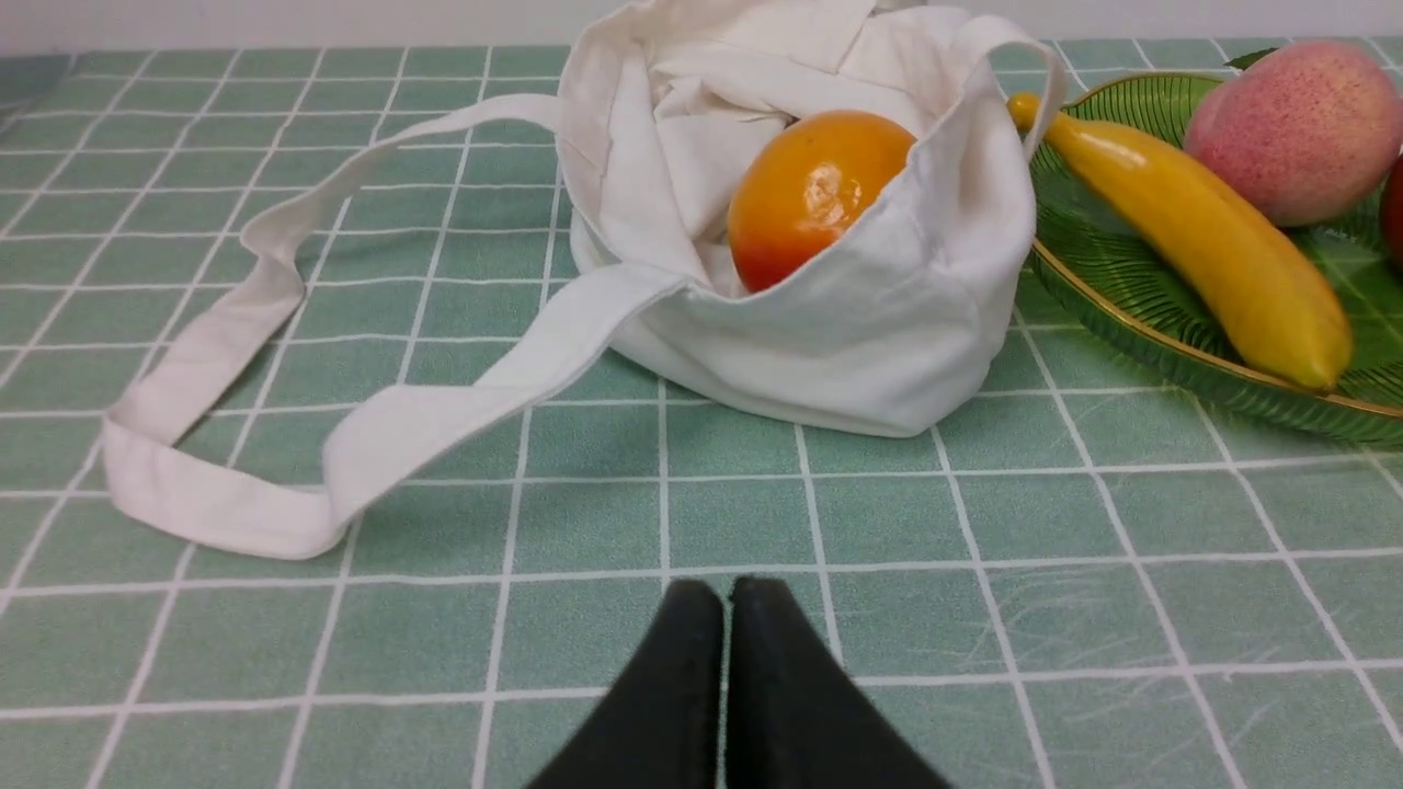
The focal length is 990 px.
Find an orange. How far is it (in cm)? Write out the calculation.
Pixel: (811, 192)
Endpoints: (735, 263), (877, 115)
Size in the image = √((877 − 735)² + (263 − 115)²) = 205 px
Actual size ≈ 7.0 cm
Distance = focal length × actual size ÷ size in the image = 990 × 7.0 ÷ 205 = 33.8 cm
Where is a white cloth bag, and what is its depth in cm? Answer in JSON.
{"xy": [854, 306], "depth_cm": 27.6}
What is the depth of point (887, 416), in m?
0.314
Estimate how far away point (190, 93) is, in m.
0.528
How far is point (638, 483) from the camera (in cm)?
32.0
